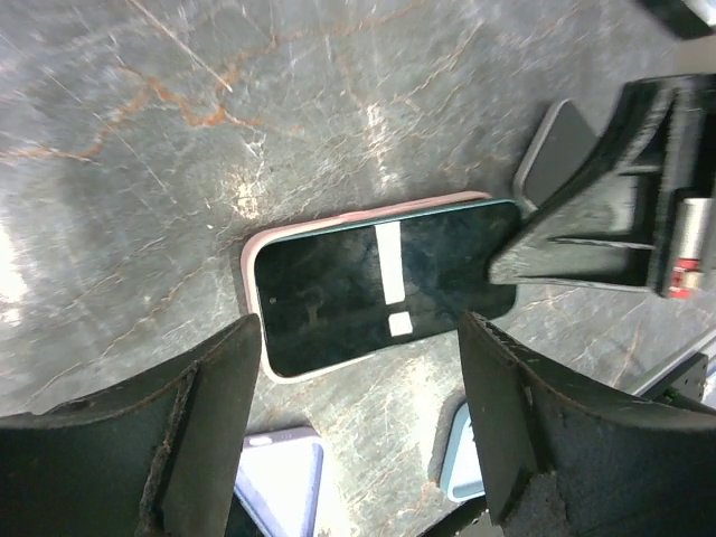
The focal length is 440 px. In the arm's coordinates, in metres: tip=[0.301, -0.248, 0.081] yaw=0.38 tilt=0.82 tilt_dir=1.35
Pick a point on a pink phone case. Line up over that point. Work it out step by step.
Pink phone case: pixel (270, 235)
Going straight down, the gripper lands at: (291, 286)
Gap right in the image ≈ -0.008 m
Gap up in the image ≈ 0.024 m
Image right, in the arm's axes = (cos(yaw), sin(yaw)) = (cos(0.38), sin(0.38)) = (0.929, 0.371)
Image up, in the arm's axes = (-sin(yaw), cos(yaw)) = (-0.371, 0.929)
Move = gap right × image right + gap up × image up = -0.008 × (0.929, 0.371) + 0.024 × (-0.371, 0.929) = (-0.016, 0.019) m
Goal = tip + move = (0.301, -0.248) + (-0.016, 0.019) = (0.285, -0.229) m
Length of the move = √((-0.016)² + 0.019²) = 0.025 m
Already lined up (within 0.02 m)? 0.025 ≥ 0.02, so no
